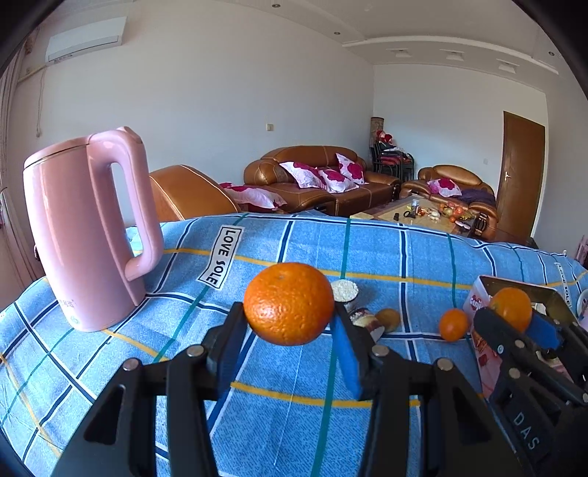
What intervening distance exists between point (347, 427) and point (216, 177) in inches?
93.81

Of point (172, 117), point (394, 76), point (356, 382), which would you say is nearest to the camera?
point (356, 382)

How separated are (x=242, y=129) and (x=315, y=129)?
1.18 metres

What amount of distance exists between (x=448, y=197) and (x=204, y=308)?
3.31m

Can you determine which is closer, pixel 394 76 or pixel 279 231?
pixel 279 231

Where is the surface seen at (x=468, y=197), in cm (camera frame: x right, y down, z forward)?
(257.5, -76.7, 236.6)

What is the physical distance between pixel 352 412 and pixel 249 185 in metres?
2.40

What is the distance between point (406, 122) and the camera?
3.24m

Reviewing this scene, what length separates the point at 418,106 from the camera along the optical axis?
2.95 meters

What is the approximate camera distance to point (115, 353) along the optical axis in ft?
0.52

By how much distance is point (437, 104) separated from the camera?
8.731 feet

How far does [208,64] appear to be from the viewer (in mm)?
1593

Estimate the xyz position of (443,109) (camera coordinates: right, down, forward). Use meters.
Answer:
(2.725, -2.489, 2.633)

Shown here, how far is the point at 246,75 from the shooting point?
1904 mm

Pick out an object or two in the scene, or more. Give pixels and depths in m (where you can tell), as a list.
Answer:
- small orange [453,325]: 0.174 m
- blue checked cloth [301,242]: 0.290 m
- pink kettle [83,235]
- yellowish fruit [388,319]: 0.194 m

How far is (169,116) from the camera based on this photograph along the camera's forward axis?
1604 mm

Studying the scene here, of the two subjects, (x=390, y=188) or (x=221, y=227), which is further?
(x=390, y=188)

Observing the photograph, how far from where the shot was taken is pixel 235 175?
233.3 cm
